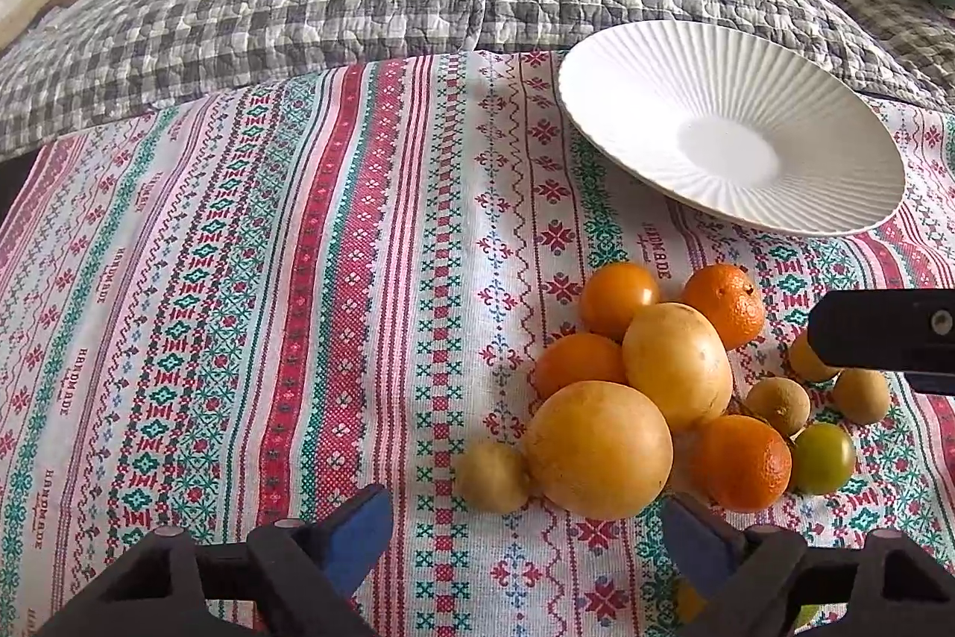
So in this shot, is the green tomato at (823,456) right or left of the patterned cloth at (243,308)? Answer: right
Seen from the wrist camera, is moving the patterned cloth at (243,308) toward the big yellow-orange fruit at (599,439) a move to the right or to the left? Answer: right
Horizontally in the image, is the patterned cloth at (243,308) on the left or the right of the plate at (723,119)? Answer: left
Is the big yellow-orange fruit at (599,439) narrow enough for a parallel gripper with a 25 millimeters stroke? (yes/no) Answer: No.
